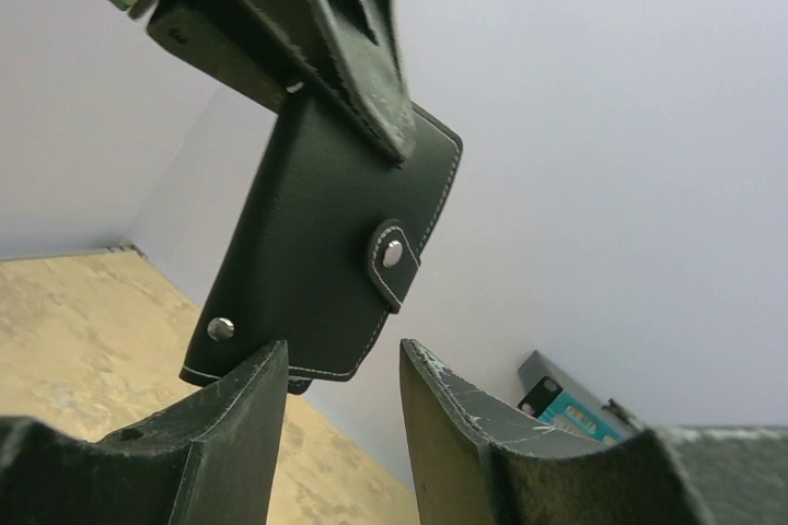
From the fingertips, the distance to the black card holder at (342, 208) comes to 4 centimetres.
